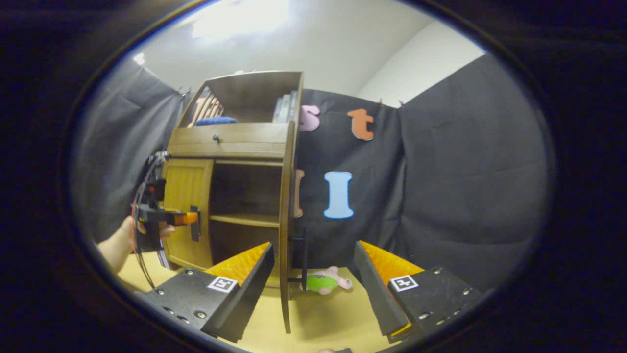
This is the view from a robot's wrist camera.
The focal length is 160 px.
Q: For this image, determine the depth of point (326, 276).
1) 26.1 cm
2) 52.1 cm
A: 2
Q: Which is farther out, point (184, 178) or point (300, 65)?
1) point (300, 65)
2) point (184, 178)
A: 1
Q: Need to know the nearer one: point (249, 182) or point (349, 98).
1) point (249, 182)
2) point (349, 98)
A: 1
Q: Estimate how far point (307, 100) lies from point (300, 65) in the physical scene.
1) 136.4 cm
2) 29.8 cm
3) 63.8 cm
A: 1
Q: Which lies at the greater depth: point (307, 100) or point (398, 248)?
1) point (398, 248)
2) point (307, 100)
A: 2
